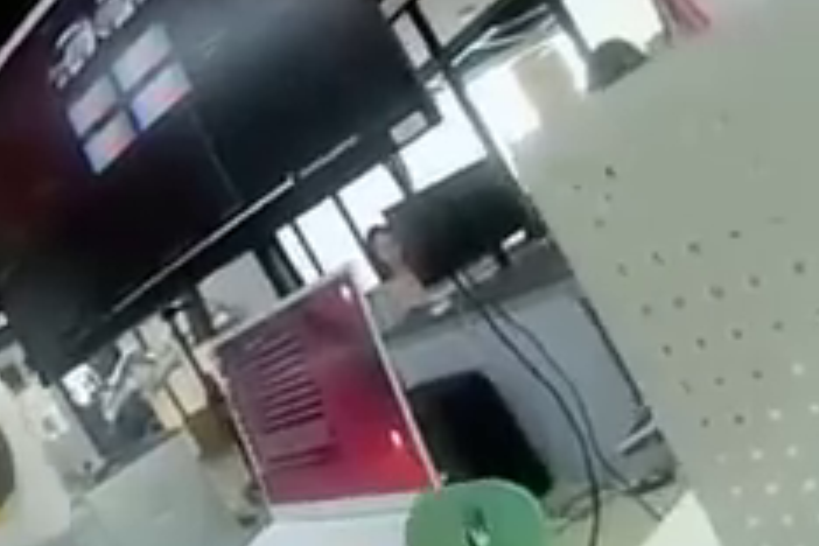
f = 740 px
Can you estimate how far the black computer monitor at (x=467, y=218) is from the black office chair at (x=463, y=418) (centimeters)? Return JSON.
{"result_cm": 78}
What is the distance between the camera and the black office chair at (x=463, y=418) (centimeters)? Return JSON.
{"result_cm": 264}
